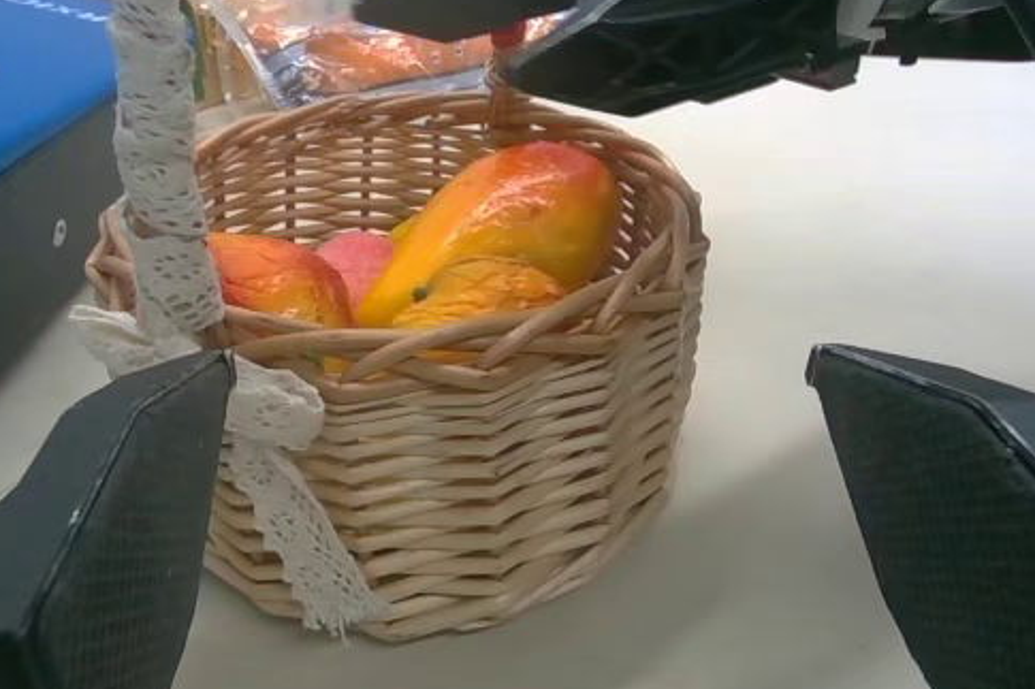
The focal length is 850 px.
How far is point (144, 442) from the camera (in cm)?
7.4
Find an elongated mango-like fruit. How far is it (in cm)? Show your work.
Position in the image: (538, 203)
Opposite edges: (397, 246), (619, 202)
Size in pixels = sqrt((619 - 397)^2 + (246 - 202)^2) = 226 px
Real size ≈ 7.9 cm
Depth = focal length * real size / size in pixels = 850 * 7.9 / 226 = 29.7 cm
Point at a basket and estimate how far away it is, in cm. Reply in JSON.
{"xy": [481, 481], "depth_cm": 20.9}
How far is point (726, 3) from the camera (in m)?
0.16
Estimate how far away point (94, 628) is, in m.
0.06
